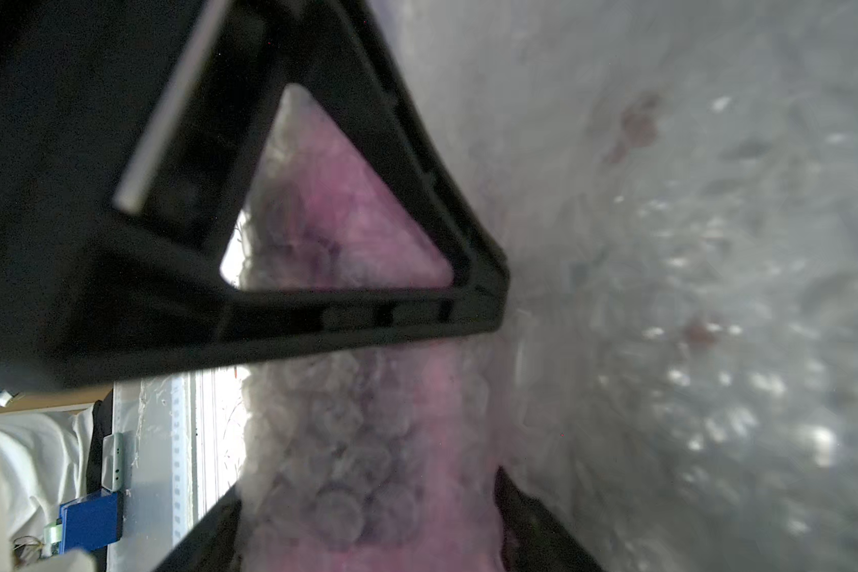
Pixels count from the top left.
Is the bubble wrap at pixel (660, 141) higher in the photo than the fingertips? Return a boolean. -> true
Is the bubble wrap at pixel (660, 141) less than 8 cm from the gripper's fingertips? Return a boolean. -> false
